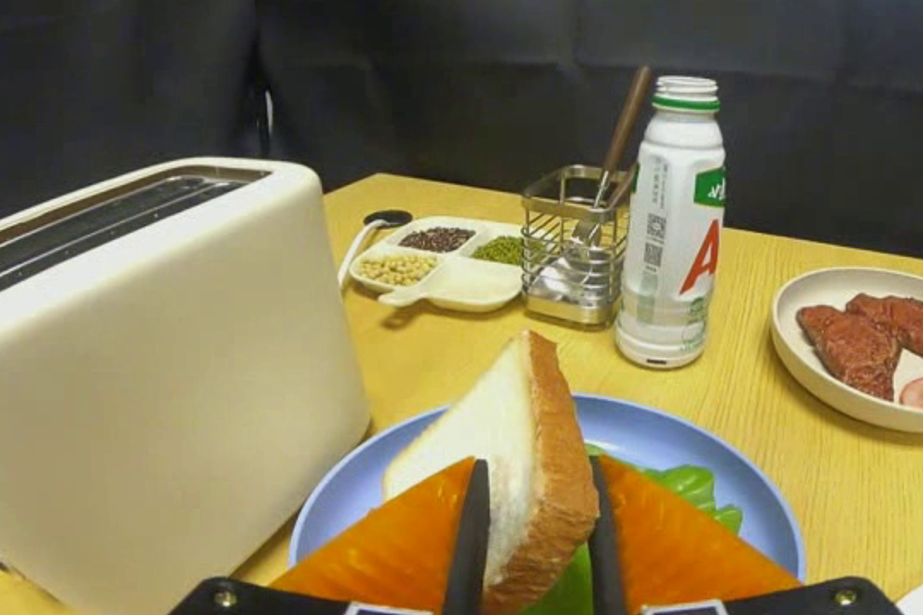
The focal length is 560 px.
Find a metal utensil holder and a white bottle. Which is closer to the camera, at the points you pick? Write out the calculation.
Metal utensil holder: at (577, 245), depth ≈ 40.8 cm
White bottle: at (672, 225), depth ≈ 31.7 cm
Depths: 31.7 < 40.8
Closer to the camera: white bottle
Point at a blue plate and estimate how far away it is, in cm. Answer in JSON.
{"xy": [690, 435], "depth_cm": 25.1}
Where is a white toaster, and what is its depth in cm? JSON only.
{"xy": [119, 377], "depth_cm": 13.2}
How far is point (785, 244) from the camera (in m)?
0.560
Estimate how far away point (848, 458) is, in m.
0.264
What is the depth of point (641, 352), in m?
0.360
